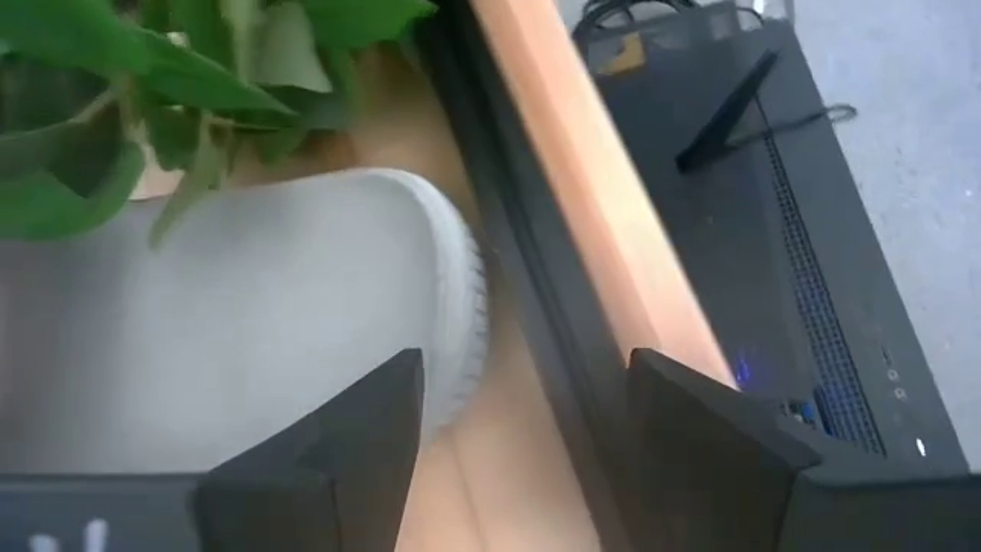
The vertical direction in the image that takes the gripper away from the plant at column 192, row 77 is down.
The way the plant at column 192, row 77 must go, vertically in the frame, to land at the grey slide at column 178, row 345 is down.
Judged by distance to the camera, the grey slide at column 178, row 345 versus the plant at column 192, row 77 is farther.
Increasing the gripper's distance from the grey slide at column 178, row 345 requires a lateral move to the right.
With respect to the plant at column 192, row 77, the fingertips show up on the right side of the frame.
